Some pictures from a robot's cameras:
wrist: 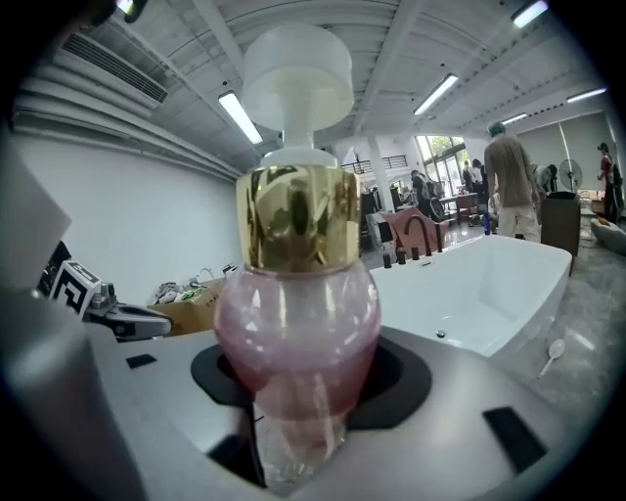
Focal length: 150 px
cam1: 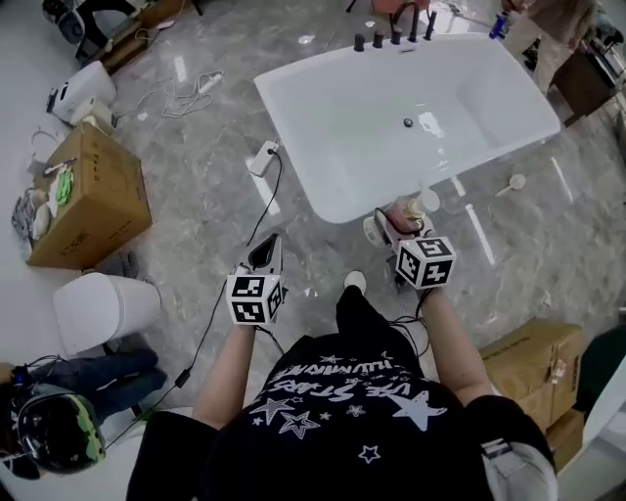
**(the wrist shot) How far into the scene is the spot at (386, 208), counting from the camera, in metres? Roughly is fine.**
Around 3.3 m

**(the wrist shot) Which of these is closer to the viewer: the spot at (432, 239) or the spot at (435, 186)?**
The spot at (432, 239)

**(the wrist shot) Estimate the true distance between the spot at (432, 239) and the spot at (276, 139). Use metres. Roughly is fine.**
Around 3.5 m

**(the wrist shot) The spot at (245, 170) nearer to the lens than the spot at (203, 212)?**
No

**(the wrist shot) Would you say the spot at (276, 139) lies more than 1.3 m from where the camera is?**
Yes

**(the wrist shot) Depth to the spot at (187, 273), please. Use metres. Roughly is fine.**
Around 1.8 m

